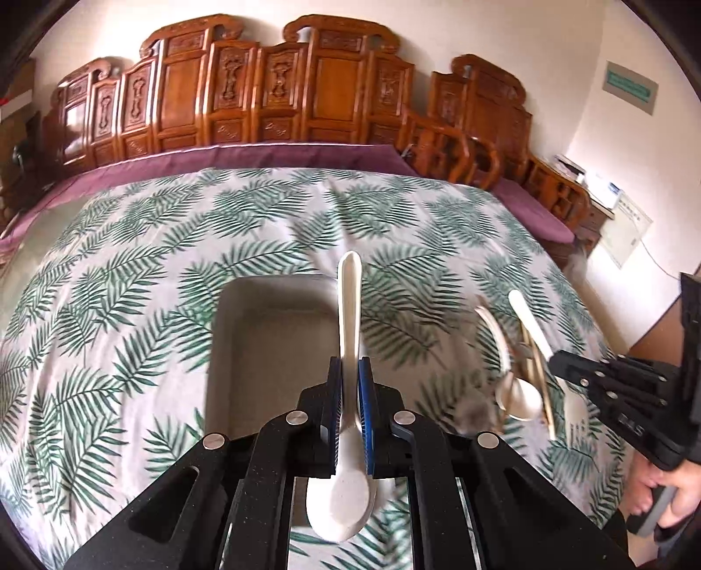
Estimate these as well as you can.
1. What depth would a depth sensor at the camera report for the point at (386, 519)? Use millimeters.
163 millimeters
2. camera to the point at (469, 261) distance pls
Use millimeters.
411 millimeters
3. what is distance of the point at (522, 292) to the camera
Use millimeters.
389 millimeters
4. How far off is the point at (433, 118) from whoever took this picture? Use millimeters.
1023 millimeters
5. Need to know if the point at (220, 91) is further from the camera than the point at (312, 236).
Yes
